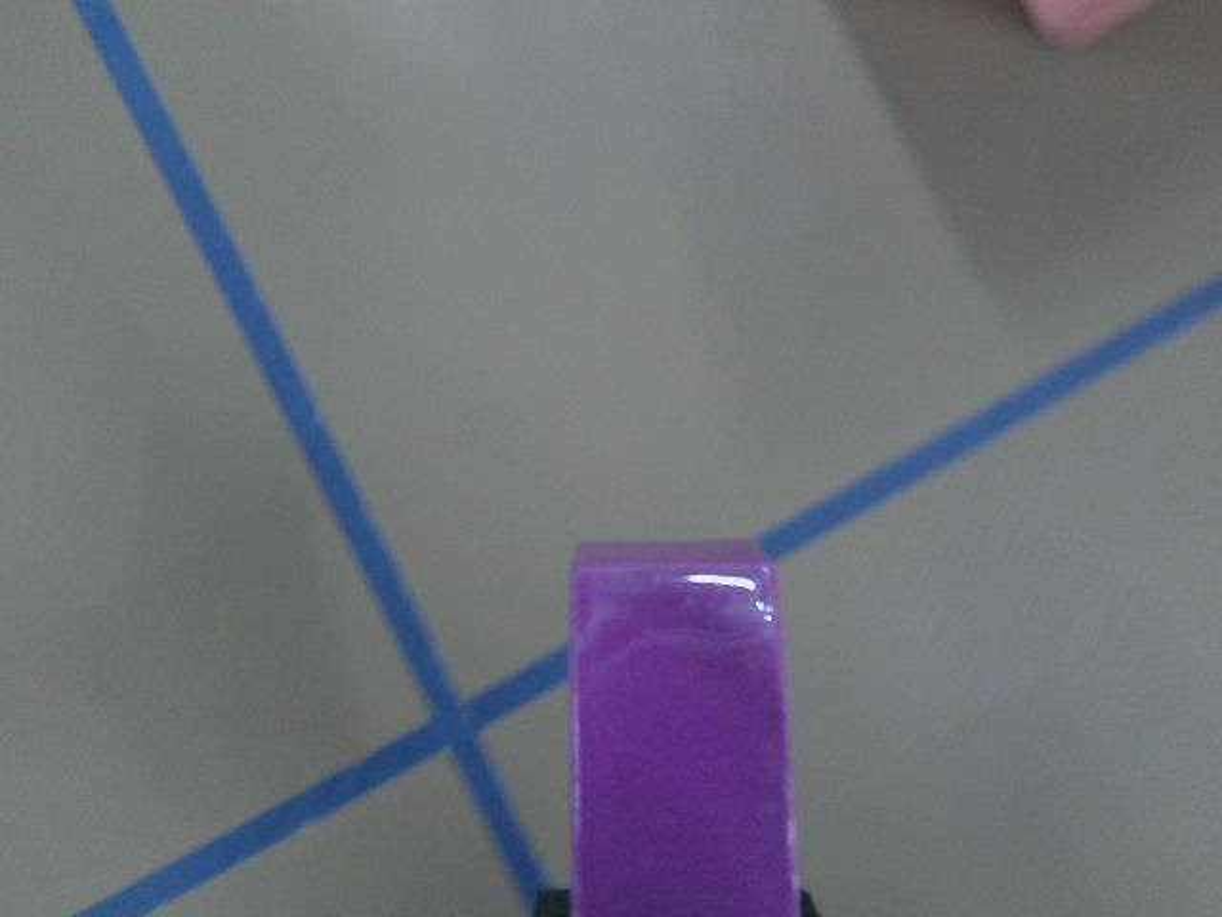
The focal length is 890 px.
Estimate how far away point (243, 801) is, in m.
0.257
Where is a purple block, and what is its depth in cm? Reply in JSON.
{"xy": [684, 831], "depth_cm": 11.3}
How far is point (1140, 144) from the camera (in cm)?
29.3
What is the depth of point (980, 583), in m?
0.281
